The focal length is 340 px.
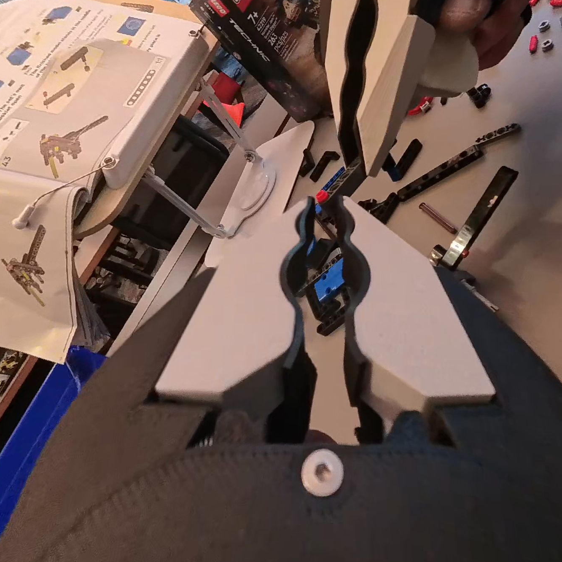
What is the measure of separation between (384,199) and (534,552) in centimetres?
27.4

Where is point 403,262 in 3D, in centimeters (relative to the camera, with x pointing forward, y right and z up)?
(9.3, 3.5, 0.6)

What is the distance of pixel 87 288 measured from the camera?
1.934m

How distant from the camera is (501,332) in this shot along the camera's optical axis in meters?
0.072

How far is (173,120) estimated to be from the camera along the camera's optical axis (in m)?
0.372

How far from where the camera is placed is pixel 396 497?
4.9 cm

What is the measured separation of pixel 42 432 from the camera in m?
0.472

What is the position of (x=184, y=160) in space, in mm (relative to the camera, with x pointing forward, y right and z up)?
(1430, -396, 515)

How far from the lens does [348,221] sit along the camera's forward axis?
113 mm

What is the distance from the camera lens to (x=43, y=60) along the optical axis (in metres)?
0.397

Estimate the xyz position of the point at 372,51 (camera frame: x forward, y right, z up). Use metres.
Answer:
(0.131, 0.039, 0.100)

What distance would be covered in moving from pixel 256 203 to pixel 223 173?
22.5 centimetres

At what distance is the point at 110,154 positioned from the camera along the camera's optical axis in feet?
1.075

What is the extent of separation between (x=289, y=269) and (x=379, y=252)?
2.7 centimetres

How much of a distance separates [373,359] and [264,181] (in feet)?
1.416

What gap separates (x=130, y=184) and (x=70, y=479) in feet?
1.083

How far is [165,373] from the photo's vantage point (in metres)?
0.074
